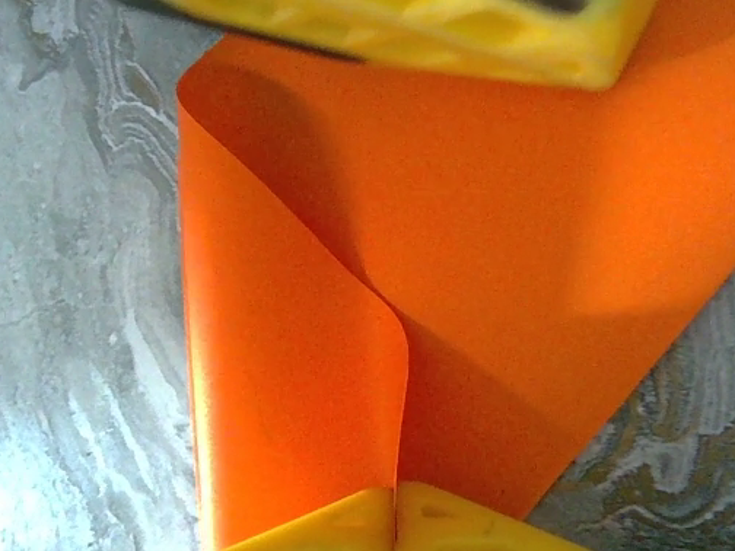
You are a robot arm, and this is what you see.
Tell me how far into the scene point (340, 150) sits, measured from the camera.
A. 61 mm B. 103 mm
B. 103 mm

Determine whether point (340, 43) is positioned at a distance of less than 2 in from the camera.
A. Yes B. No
B. No

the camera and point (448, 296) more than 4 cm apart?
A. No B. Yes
B. Yes

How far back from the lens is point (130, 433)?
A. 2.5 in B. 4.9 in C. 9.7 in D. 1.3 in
B. 4.9 in

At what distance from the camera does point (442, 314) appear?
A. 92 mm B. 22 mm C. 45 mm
A. 92 mm

